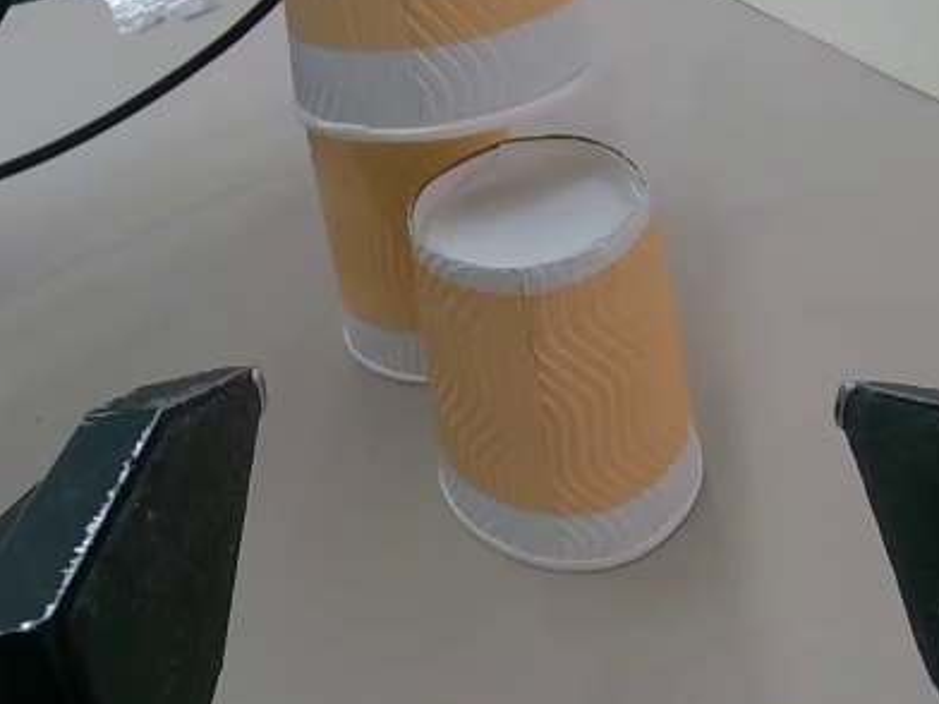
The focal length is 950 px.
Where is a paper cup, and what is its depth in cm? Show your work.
Pixel: (568, 439)
Edges: (527, 141), (584, 568)
Size in the image = √((584 − 527)² + (568 − 141)²) = 431 px
True size ≈ 10.2 cm
Distance = focal length × true size ÷ size in the image = 950 × 10.2 ÷ 431 = 22.5 cm
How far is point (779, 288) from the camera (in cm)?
29.8
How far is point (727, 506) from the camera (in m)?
0.239
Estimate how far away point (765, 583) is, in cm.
22.0
